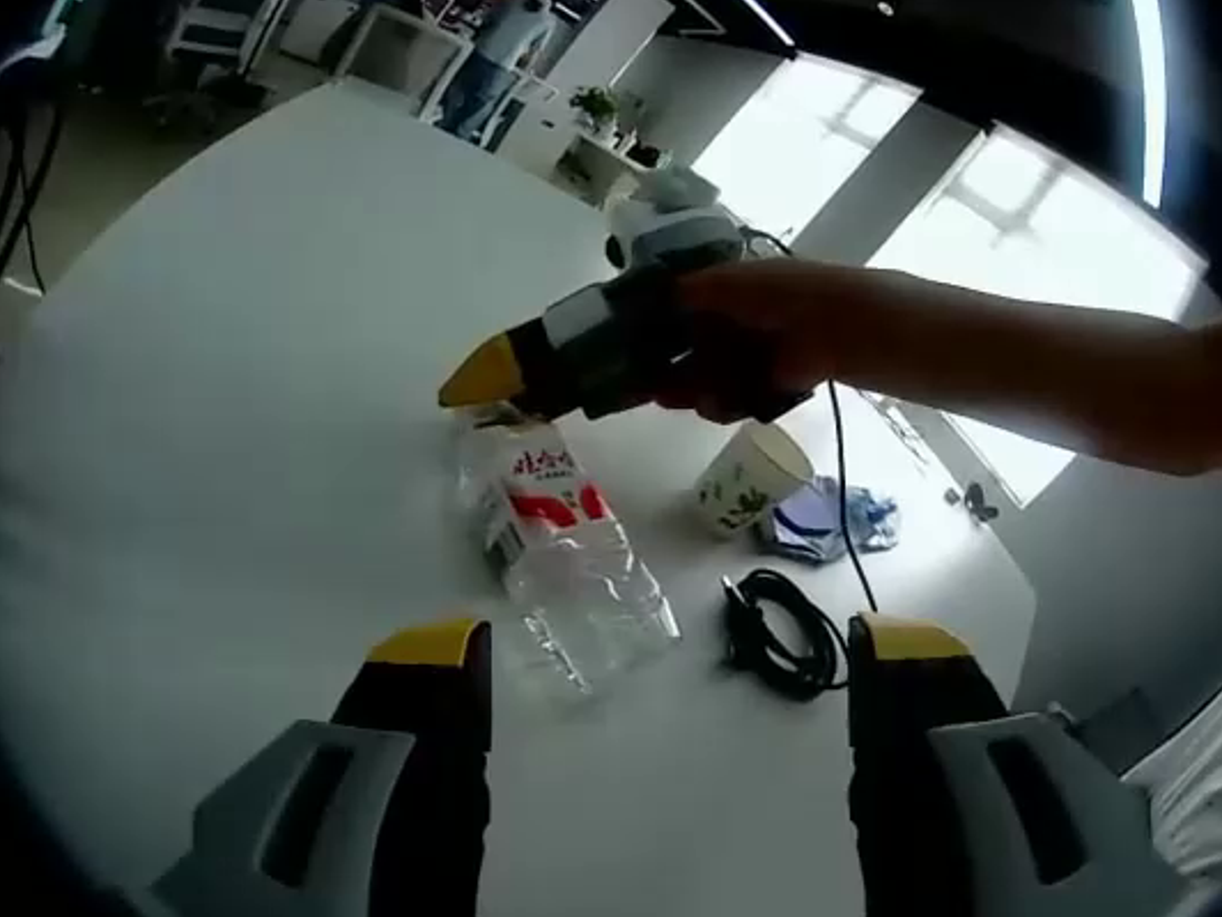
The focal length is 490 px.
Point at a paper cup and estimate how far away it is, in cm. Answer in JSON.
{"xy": [761, 463], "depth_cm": 32.6}
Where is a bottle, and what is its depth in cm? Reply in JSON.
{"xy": [589, 605], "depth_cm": 19.2}
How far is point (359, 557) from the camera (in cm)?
16.6
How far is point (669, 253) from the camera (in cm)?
25.0
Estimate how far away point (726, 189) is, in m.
3.996
